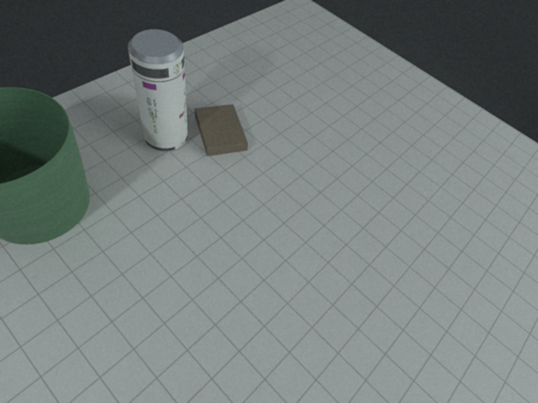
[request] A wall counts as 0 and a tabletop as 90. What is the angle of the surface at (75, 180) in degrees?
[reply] 4°
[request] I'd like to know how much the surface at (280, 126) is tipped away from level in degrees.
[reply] 0°
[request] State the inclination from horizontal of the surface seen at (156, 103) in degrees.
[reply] 90°
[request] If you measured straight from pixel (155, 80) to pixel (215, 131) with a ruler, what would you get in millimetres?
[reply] 116 millimeters
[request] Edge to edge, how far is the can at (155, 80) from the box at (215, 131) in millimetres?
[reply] 16 millimeters
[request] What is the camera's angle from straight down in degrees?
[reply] 35°
